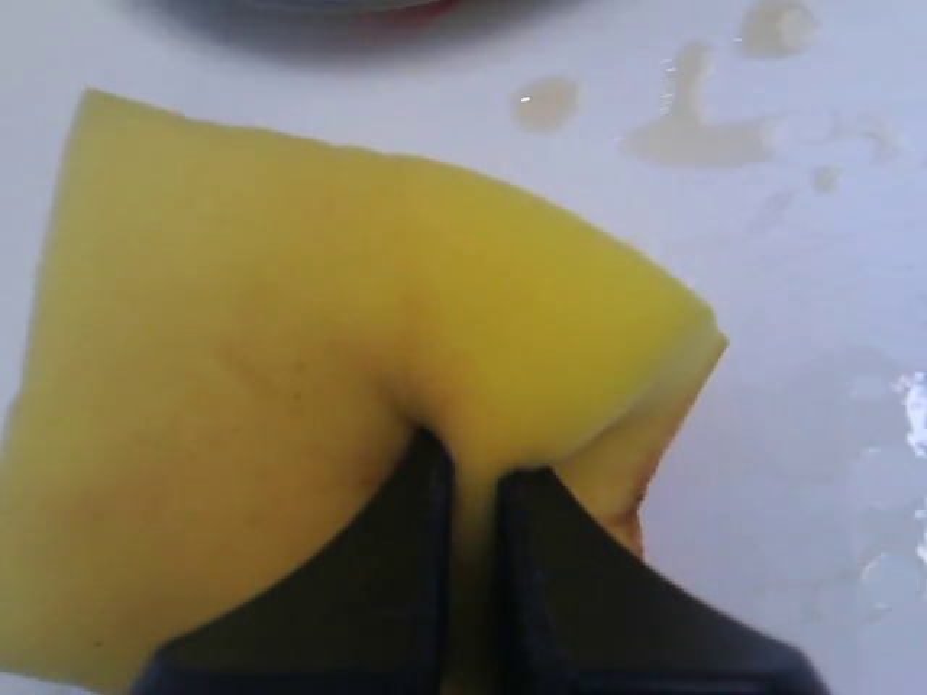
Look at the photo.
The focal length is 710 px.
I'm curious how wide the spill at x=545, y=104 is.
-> 1.6 cm
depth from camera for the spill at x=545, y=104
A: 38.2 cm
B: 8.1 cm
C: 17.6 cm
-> C
